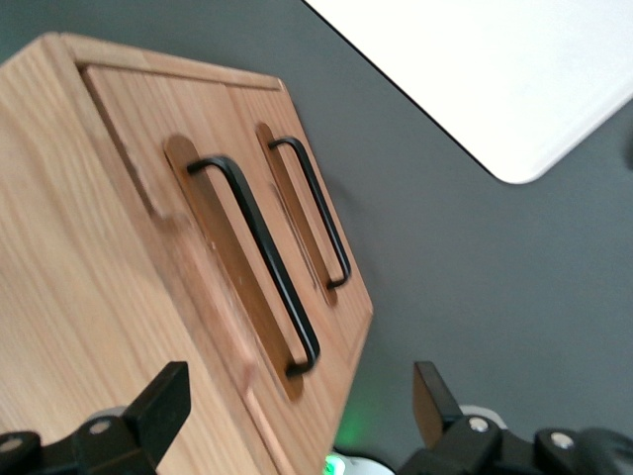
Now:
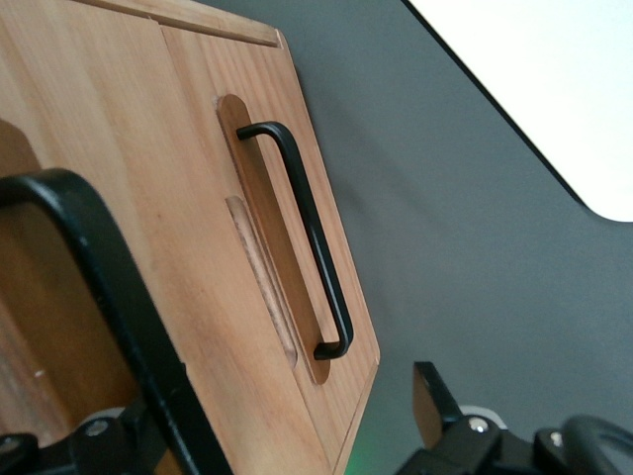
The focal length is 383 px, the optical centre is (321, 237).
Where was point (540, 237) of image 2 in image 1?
[470, 200]
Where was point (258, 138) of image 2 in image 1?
[279, 148]
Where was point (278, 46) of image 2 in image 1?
[281, 89]
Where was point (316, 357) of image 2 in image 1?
[328, 289]
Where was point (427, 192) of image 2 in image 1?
[391, 179]
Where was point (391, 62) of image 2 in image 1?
[357, 94]
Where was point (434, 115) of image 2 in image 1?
[390, 126]
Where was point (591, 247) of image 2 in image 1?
[504, 204]
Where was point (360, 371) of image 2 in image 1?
[358, 311]
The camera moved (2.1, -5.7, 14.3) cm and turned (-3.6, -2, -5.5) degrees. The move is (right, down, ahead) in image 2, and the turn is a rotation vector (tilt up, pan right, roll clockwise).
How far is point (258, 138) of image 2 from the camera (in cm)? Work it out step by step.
Same point in image 1: (279, 148)
Lens distortion: small
Corrected for the turn = (279, 148) rotated by (3.6, 2, 5.5) degrees = (302, 120)
Disparity in x = 302 - 258 = 44 px
Pixels from centre = 302 - 321 = -19 px
Depth = (focal length * move right - pixels from centre * move ahead) / disparity = (383 * 2.1 - (-19) * 14.3) / 44 = (804.3 - (-271.7)) / 44 = 1076 / 44 = 24.5 cm
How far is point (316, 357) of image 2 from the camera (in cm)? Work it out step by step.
Same point in image 1: (328, 289)
Lens distortion: small
Corrected for the turn = (328, 289) rotated by (3.6, 2, 5.5) degrees = (337, 266)
Disparity in y = 266 - 357 = -91 px
Pixels from centre = 266 - 237 = 29 px
Depth = (focal length * move down - pixels from centre * move ahead) / disparity = (383 * (-5.7) - 29 * 14.3) / (-91) = (-2183.1 - 414.7) / (-91) = -2597.8 / (-91) = 28.5 cm
